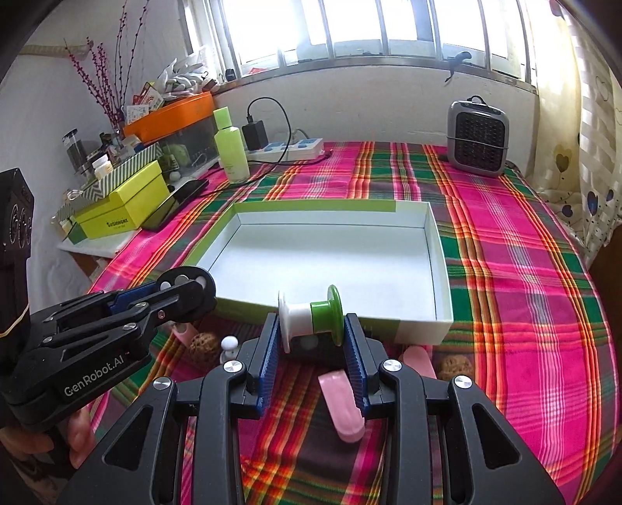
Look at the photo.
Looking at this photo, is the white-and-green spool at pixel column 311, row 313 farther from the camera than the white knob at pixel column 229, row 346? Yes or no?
No.

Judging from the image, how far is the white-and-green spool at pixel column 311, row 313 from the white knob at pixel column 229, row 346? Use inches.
Looks like 3.1in.

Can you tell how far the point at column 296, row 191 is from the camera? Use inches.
I'd say 14.1in.

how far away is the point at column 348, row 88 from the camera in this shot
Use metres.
Depth: 0.488m.

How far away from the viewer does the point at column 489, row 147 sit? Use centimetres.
Close to 28.7cm.

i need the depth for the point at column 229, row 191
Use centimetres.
Somewhere near 41.5cm.

